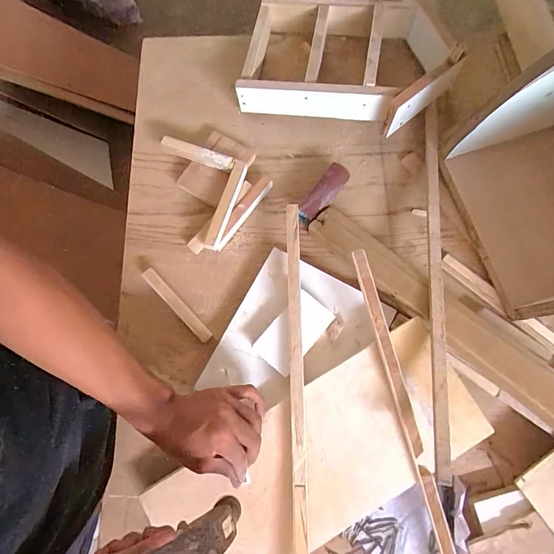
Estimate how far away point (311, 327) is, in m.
0.506
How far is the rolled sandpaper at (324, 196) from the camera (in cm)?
58.3
